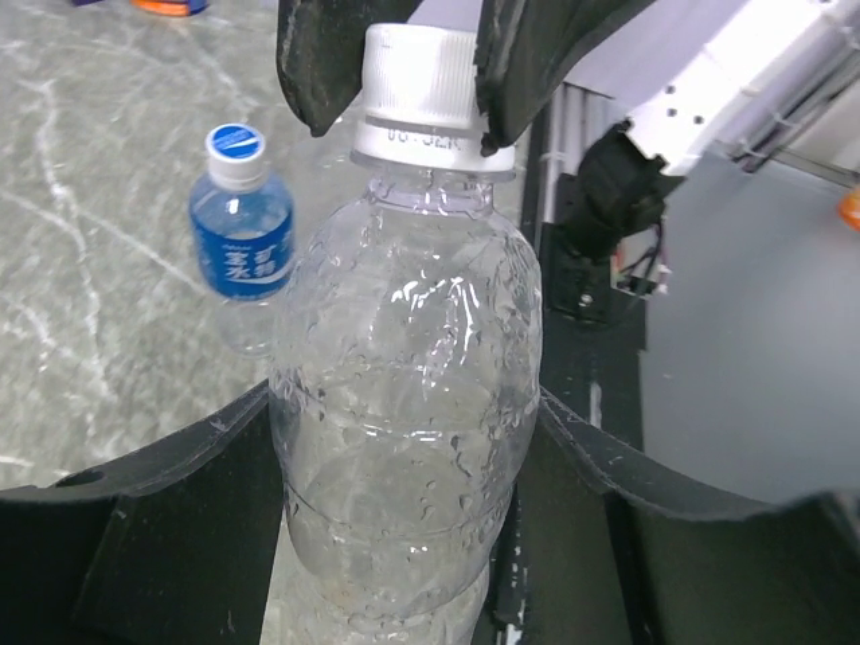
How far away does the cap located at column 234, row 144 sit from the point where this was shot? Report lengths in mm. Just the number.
279
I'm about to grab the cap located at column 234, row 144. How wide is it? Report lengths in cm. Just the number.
2.7
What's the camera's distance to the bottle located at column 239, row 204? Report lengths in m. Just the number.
0.297
